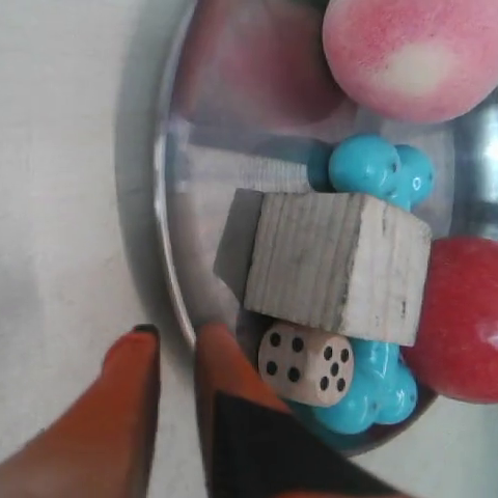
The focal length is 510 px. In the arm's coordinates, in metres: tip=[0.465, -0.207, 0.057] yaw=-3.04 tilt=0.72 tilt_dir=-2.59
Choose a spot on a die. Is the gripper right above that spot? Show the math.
Die: pixel (306, 362)
Spot straight below the gripper: (61, 312)
Error right in the picture ≈ 0.089 m
Error up in the picture ≈ -0.027 m
Picture right, in the arm's axes = (cos(yaw), sin(yaw)) = (cos(-3.04), sin(-3.04)) = (-0.995, -0.101)
Picture up, in the arm's axes = (-sin(yaw), cos(yaw)) = (0.101, -0.995)
Move = error right × picture right + error up × picture up = 0.089 × (-0.995, -0.101) + (-0.027) × (0.101, -0.995) = (-0.091, 0.018) m
Target = tip + move = (0.465, -0.207) + (-0.091, 0.018) = (0.374, -0.189) m
Length of the move = √((-0.091)² + 0.018²) = 0.093 m
Lined up (within 0.02 m)? 0.093 ≥ 0.02, so no
